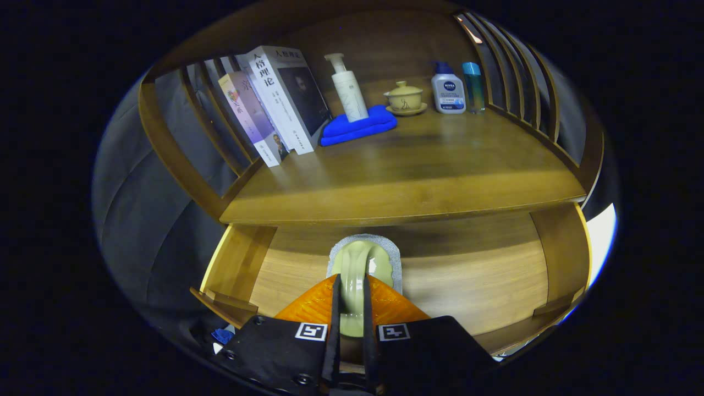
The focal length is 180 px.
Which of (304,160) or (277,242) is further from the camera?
(277,242)

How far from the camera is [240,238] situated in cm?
25.2

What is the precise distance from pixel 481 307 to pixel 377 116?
362mm

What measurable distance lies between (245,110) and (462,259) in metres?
0.413

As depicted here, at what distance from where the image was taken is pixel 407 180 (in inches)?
6.91

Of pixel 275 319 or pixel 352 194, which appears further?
pixel 352 194

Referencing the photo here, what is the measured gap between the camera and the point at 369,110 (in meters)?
0.340

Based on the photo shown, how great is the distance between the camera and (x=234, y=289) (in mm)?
213

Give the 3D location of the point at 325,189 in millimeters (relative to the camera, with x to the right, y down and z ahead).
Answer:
(-36, -21, 204)

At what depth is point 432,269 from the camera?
20.9 centimetres

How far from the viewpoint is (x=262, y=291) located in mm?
252

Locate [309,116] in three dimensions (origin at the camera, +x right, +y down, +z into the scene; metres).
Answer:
(-0.083, -0.183, 0.279)

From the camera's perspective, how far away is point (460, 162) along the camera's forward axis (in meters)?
0.170

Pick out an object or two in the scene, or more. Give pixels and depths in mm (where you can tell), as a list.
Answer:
- small lidded yellowish cup (405,98): 264 mm
- open wooden drawer (484,275): 175 mm
- tall white pump bottle (347,88): 256 mm
- folded blue cloth (360,125): 272 mm
- countertop (407,176): 180 mm
- slim teal bottle (473,85)

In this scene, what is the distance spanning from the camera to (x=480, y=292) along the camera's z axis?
162 mm

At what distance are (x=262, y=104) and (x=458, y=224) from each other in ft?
1.265

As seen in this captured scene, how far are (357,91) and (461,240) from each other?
0.332 meters

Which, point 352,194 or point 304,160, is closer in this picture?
point 352,194
